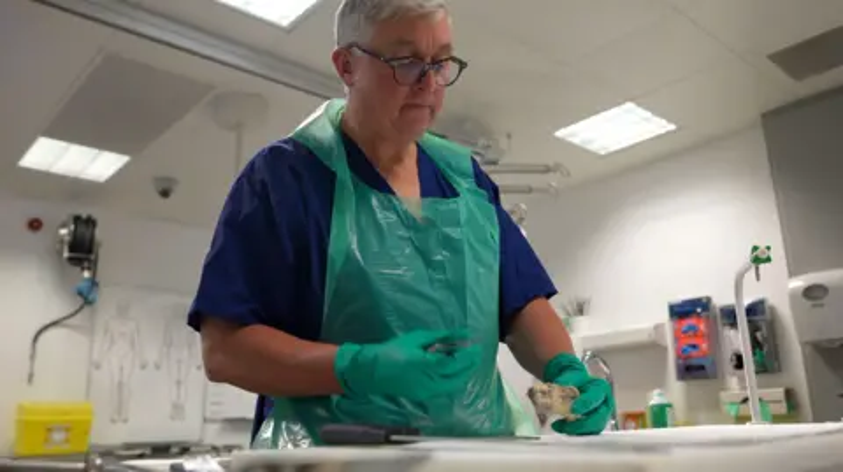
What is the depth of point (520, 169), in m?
2.743
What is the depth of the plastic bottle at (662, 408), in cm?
293.0
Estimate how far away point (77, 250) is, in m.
3.643
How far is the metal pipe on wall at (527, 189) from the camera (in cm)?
284.0
